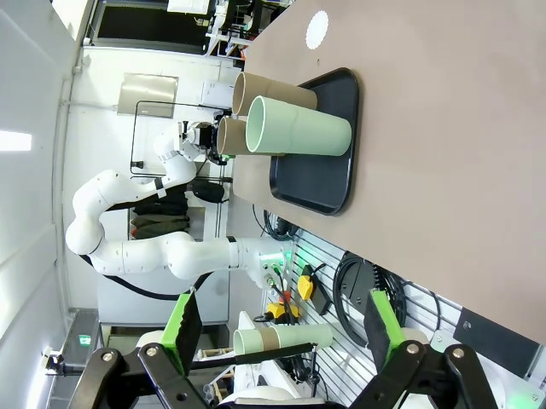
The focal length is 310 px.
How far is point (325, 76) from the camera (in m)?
0.55
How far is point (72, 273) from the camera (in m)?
3.81
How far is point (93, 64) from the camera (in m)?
3.53
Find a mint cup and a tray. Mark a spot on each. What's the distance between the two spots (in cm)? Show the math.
Mint cup: pixel (281, 127), depth ≈ 43.4 cm
Tray: pixel (313, 182), depth ≈ 61.0 cm
Gap across the image ≈ 9.3 cm
Depth gap = 61.0 − 43.4 = 17.6 cm
Total distance = √(gap across the image² + depth gap²) = √(9.3² + 17.6²) = 19.9 cm
